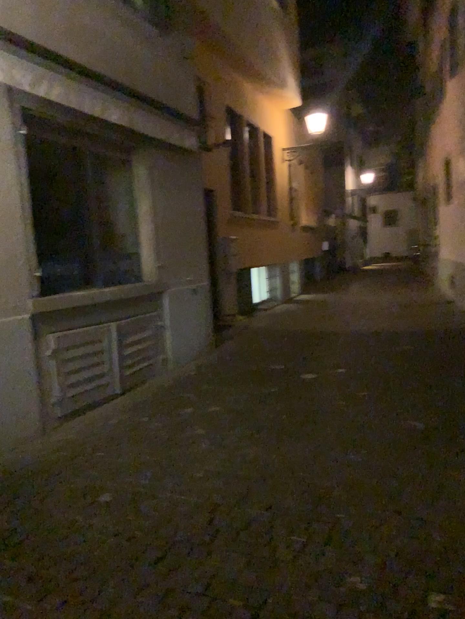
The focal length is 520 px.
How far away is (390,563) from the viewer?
8.17 ft

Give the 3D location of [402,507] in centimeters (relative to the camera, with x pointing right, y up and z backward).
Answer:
(99, -120, -301)

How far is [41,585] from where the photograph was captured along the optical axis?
2.38 metres

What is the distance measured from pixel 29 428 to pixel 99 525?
161 cm

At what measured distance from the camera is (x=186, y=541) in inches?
106

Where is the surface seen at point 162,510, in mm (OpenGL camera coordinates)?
(-405, -1217, -3021)

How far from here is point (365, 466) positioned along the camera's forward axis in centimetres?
357

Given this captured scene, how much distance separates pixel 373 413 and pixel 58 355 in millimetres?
2852

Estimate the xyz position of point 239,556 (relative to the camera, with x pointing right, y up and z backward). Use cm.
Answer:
(4, -126, -257)

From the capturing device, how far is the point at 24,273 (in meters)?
4.22

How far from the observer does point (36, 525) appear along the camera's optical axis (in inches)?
113

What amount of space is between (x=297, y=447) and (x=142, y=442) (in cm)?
120

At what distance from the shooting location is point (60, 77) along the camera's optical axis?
4305 mm

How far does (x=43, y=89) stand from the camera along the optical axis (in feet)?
13.6

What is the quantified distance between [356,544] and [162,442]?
1.82 meters

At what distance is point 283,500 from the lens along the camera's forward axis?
312 cm

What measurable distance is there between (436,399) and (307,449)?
1.61 metres

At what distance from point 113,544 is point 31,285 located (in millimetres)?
2437
